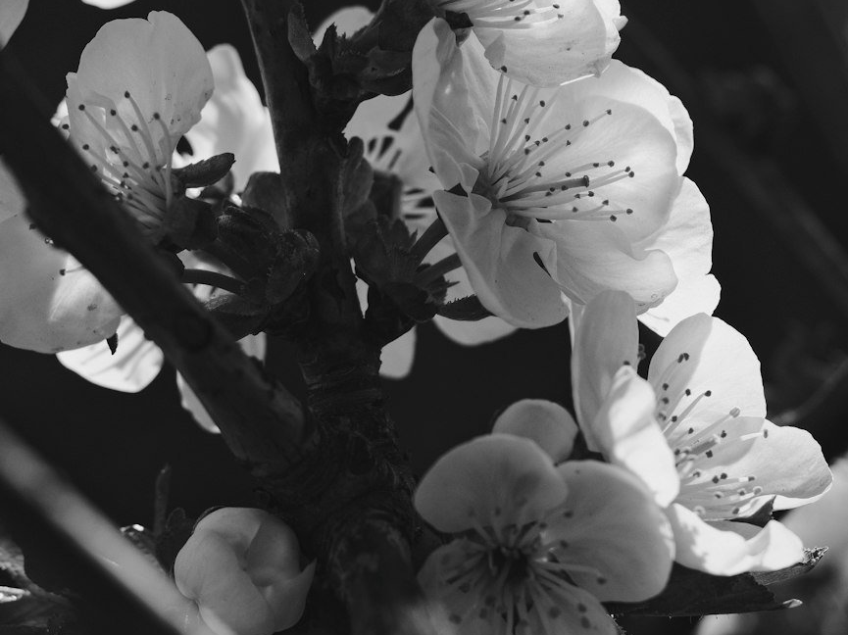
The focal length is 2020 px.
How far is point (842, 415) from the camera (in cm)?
25.7
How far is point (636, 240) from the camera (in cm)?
20.2
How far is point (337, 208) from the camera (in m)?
0.205
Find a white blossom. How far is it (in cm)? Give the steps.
Location: (560, 183)
Endpoints: (414, 80), (716, 292)
Size in pixels = sqrt((716 - 414)^2 + (292 - 80)^2) = 369 px
Real size ≈ 3.7 cm
Depth = focal length * real size / size in pixels = 2020 * 3.7 / 369 = 20.3 cm
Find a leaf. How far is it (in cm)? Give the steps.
Location: (719, 592)
Endpoints: (610, 610), (823, 554)
Size in pixels = sqrt((823 - 610)^2 + (610 - 554)^2) = 220 px
Real size ≈ 2.1 cm
Depth = focal length * real size / size in pixels = 2020 * 2.1 / 220 = 19.3 cm
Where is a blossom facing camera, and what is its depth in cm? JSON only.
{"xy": [535, 574], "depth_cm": 19.3}
